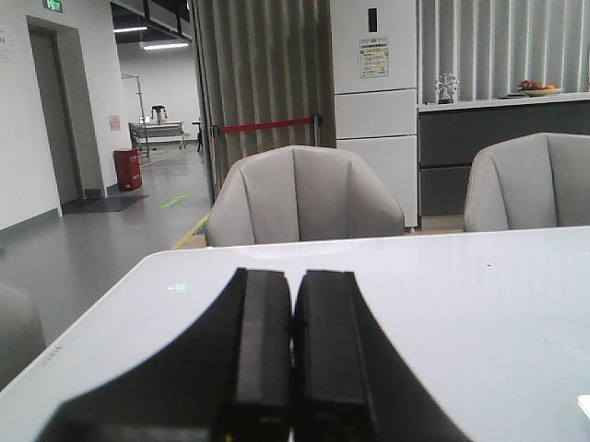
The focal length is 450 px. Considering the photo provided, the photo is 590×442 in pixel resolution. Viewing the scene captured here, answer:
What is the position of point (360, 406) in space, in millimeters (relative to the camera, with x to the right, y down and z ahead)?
(10, 33, 72)

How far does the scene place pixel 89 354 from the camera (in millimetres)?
550

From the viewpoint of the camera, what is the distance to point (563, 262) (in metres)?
0.720

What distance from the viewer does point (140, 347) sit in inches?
21.91

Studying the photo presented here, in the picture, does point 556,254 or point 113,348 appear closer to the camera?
point 113,348

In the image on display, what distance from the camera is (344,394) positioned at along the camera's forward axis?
7.4 centimetres

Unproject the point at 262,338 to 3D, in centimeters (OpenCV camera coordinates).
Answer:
(-0.7, 2.7, 8.9)

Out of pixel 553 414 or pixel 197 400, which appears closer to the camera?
pixel 197 400

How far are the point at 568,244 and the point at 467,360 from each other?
44.8 cm

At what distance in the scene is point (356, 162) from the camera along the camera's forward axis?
1197 mm

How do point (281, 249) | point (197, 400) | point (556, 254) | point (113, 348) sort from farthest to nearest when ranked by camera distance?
point (281, 249), point (556, 254), point (113, 348), point (197, 400)

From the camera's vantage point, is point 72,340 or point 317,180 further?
point 317,180

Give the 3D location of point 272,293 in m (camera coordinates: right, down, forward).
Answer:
(-0.005, 0.022, 0.105)

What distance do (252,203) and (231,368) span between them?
3.583 feet

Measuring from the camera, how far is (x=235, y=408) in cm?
7.2

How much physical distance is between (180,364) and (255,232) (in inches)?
42.77

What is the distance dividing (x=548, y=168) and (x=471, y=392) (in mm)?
838

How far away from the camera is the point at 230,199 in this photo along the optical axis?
1.124 meters

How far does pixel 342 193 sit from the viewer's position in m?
1.179

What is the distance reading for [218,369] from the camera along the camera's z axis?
0.249 ft

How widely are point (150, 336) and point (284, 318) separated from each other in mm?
538

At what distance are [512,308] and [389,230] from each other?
520 millimetres

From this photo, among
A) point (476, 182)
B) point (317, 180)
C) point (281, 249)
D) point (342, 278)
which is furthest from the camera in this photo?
point (317, 180)
